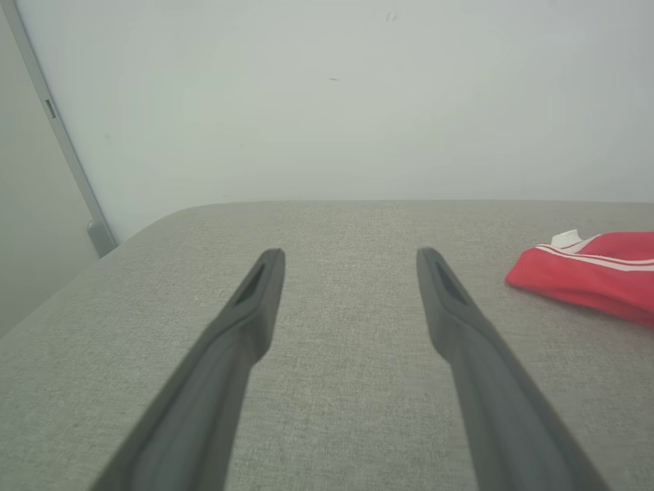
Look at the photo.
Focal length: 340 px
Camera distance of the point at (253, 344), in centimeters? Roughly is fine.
8 centimeters
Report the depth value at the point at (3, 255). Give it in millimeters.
663 millimeters
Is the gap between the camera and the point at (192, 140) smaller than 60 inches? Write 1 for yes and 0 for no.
1
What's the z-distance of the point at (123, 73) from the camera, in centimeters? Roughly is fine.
68 centimeters
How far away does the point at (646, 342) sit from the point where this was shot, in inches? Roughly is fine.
9 inches
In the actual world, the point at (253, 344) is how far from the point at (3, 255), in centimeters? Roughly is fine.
83 centimeters
